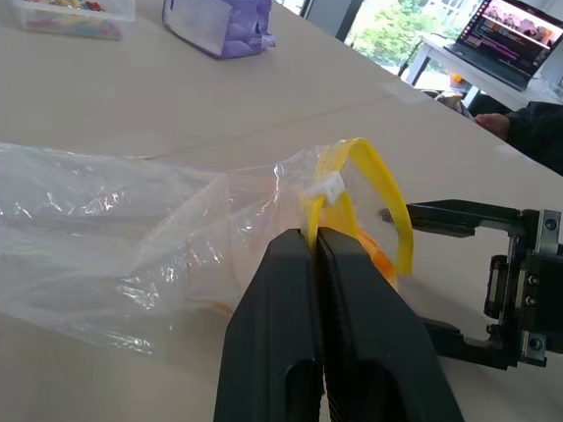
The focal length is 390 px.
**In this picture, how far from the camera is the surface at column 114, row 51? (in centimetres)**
About 33.4 cm

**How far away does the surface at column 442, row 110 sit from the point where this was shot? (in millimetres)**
About 579 mm

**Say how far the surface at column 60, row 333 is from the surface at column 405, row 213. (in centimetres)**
About 13.9 cm

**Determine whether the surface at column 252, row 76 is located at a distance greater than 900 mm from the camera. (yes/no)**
No

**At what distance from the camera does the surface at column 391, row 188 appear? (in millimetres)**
About 139 mm

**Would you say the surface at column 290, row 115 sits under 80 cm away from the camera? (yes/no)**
Yes

